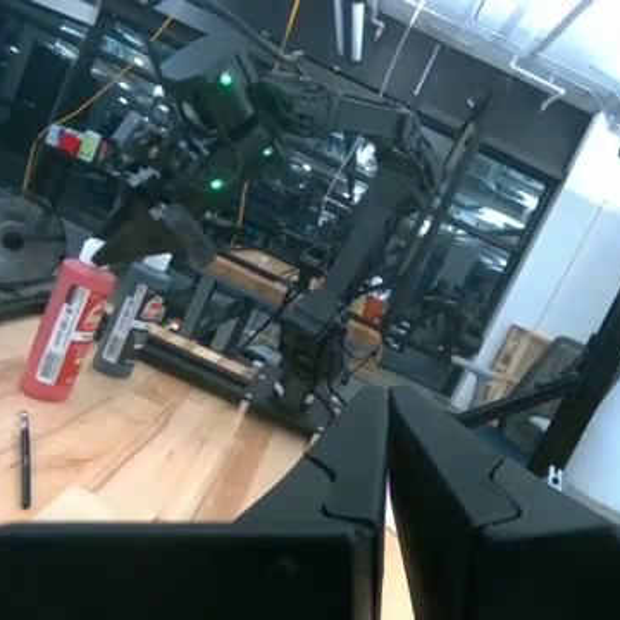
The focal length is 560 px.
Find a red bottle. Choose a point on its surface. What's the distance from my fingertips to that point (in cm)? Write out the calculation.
Where the fingertips would meet: at (396, 413), depth ≈ 11.0 cm
Red bottle: at (86, 283), depth ≈ 52.8 cm
Ahead = object depth - fingertip depth = 52.8 - 11.0 = 41.8 cm
Right of the fingertips ≈ -25.5 cm
Down from the fingertips ≈ -5.0 cm
Straight-line distance = √(ahead² + right² + down²) = √(41.8² + (-25.5)² + (-5.0)²) = 49.2 cm
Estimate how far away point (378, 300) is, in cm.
231.4
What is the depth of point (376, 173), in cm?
78.6
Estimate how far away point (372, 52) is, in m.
4.262
